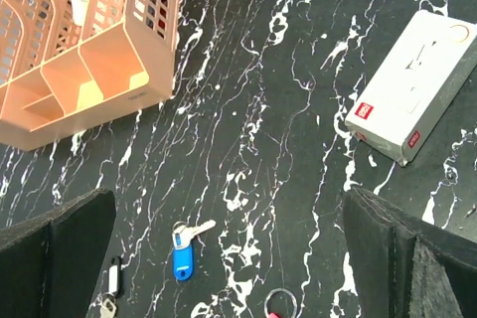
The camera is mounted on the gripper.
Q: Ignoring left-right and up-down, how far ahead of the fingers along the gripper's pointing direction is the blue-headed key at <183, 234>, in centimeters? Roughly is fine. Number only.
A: 11
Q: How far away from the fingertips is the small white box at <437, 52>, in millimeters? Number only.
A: 234
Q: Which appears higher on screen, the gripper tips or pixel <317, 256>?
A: the gripper tips
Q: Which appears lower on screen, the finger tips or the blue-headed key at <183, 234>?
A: the blue-headed key at <183, 234>
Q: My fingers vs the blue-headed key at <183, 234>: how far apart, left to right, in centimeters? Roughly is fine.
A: 6 to the left
